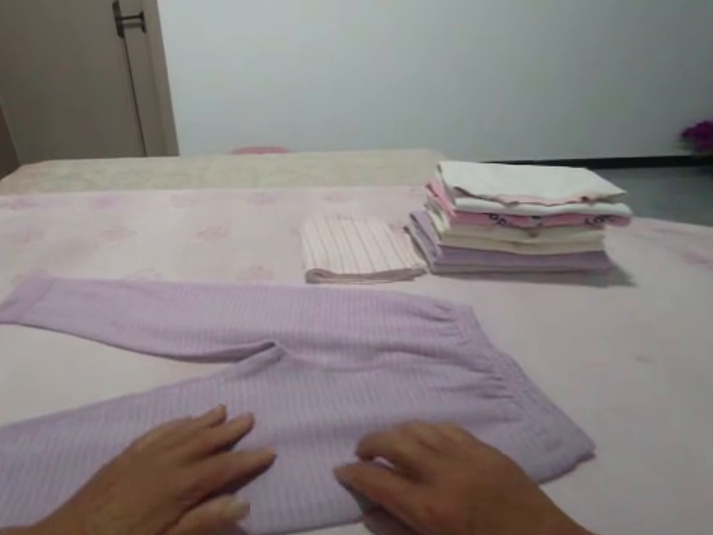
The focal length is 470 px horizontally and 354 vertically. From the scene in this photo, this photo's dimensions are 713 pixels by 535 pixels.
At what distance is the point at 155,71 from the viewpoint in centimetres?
159.5

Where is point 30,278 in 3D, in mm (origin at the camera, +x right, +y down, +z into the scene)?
(-428, 25, 576)

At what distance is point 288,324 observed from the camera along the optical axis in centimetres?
53.8

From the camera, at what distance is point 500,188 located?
1.919 ft

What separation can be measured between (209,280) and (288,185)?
38.6 cm

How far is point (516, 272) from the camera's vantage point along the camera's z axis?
65.8cm

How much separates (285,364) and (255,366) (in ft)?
0.10

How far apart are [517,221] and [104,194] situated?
715 millimetres

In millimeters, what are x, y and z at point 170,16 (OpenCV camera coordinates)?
(-1147, -2065, 2388)

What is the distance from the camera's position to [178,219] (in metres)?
0.75

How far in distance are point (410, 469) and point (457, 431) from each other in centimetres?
4.8

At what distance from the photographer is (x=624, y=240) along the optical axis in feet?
2.68

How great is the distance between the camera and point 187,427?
415 millimetres

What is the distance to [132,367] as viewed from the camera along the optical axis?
466 mm

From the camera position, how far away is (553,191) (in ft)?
1.93

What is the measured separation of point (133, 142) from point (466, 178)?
1.97 metres

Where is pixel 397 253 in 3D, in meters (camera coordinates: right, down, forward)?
(0.050, -0.030, 0.662)

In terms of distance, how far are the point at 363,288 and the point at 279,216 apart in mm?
256
